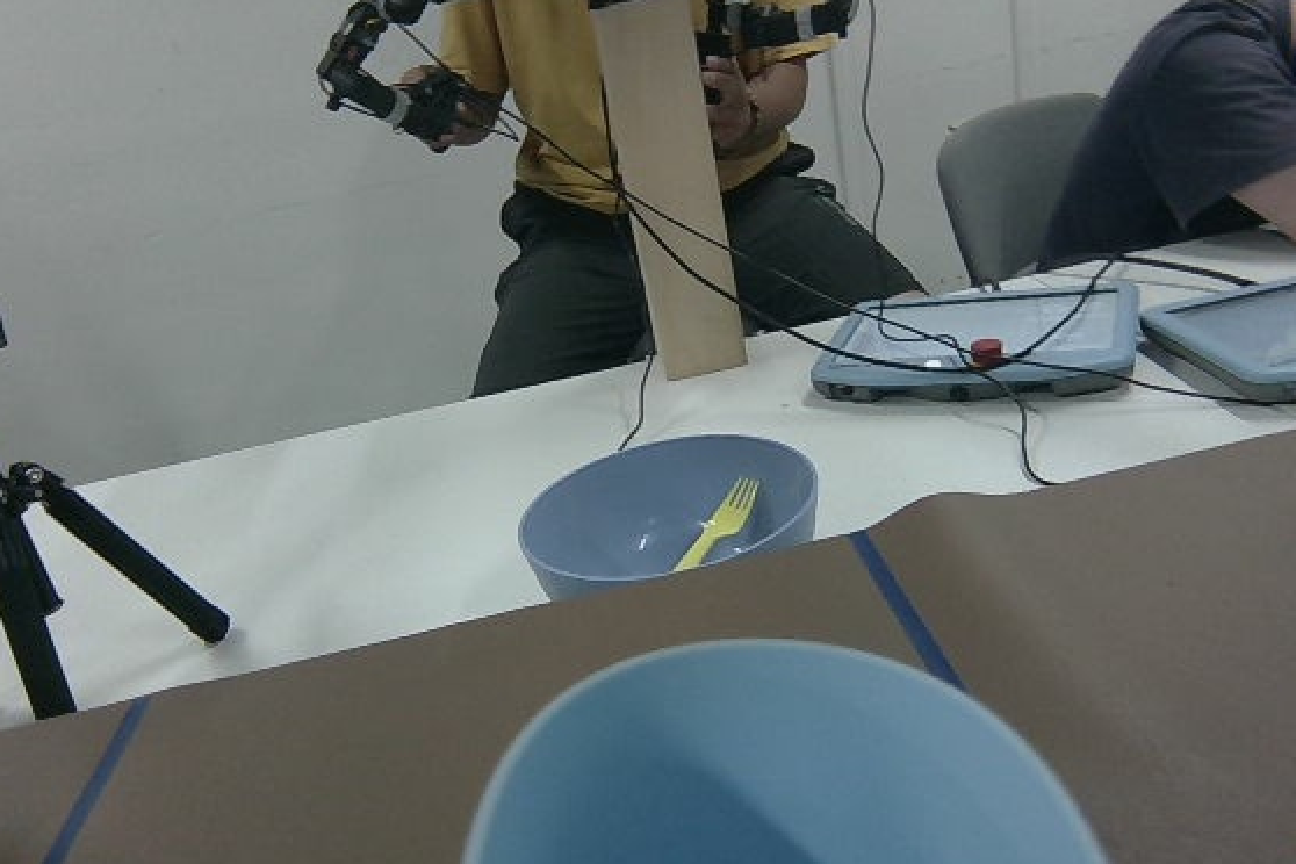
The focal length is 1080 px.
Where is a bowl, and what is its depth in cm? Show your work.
Pixel: (618, 521)
Edge pixels: (521, 540), (813, 473)
Size in the image = √((813 - 521)² + (540 - 473)²) = 300 px
True size ≈ 19.4 cm
Depth = focal length · true size / size in the image = 1080 · 19.4 / 300 = 69.8 cm
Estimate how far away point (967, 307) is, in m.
1.132
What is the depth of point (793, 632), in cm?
52.5
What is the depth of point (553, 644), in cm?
55.6
